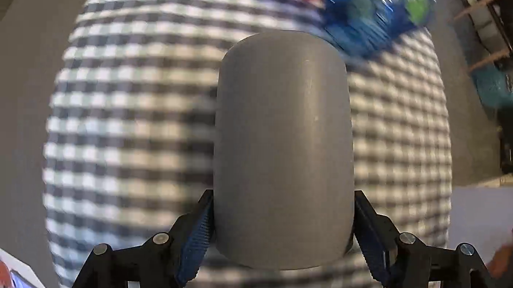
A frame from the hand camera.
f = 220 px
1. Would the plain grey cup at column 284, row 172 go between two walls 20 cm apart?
Yes
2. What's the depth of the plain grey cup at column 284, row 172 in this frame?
From the lens, the plain grey cup at column 284, row 172 is about 8.4 cm away.
